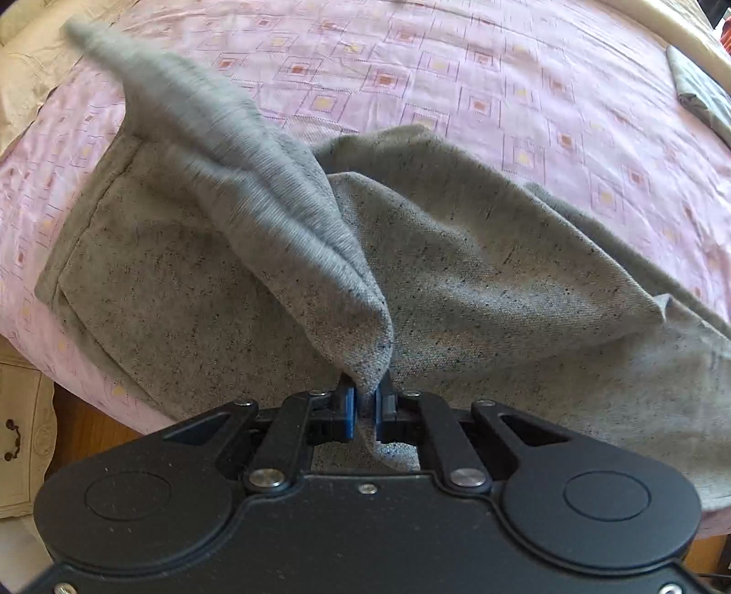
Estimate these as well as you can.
nearer the camera, point <515, 156> or point <160, 453>: point <160, 453>
farther one between point <417, 63> and point <595, 255>: point <417, 63>
direct distance point <515, 156>–point <160, 453> (centimeters): 26.6
distance from camera to point <382, 89> (centimeters): 23.9
depth reading for point <212, 461> (centimeters): 6.1
point <485, 80> observed depth (centimeters): 24.9
